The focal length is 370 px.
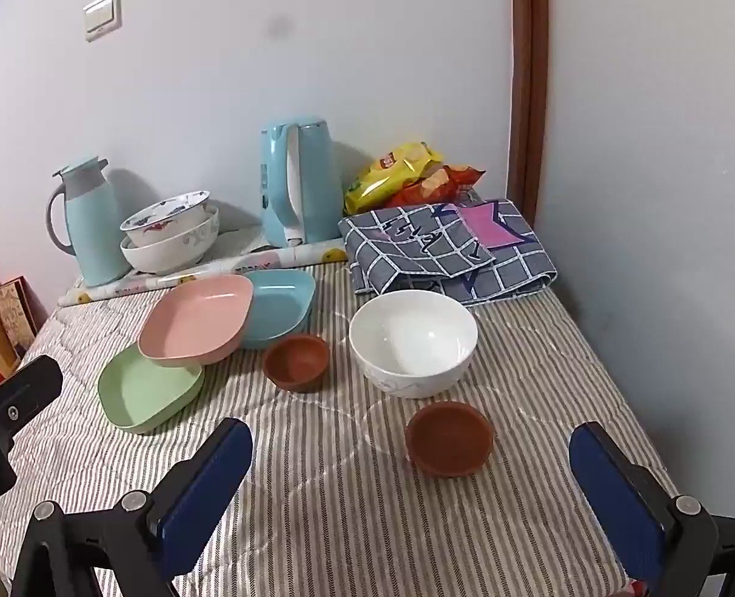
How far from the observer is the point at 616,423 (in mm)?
293

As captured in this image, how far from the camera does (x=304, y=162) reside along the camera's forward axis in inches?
21.05

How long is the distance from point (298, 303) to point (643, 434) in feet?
1.440

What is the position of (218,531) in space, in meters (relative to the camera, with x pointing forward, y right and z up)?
(0.254, -0.133, -0.194)

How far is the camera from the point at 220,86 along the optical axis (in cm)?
57.2

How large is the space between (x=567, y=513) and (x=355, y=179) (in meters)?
0.649

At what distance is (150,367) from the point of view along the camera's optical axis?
1.346 ft

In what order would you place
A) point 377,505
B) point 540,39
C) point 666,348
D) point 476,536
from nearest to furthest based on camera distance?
point 476,536 → point 377,505 → point 666,348 → point 540,39

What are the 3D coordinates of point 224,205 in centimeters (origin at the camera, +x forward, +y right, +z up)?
(70.2, -29.2, 18.9)

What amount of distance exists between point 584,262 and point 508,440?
402 mm

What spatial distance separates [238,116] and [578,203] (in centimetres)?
63.0

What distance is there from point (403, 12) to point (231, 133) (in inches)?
15.09

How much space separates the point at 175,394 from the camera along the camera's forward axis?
0.376m

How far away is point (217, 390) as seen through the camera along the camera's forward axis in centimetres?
38.5

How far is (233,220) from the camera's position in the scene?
72.3 cm

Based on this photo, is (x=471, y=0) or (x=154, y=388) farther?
(x=471, y=0)

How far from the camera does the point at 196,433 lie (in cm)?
33.7

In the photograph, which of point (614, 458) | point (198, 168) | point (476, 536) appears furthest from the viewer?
point (198, 168)

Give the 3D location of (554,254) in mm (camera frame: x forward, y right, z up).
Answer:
(662, 363, 89)

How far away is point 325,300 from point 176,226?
0.947ft

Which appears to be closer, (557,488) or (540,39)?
(557,488)

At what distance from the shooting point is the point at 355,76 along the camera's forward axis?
1.946 ft

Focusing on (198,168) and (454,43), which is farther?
(198,168)
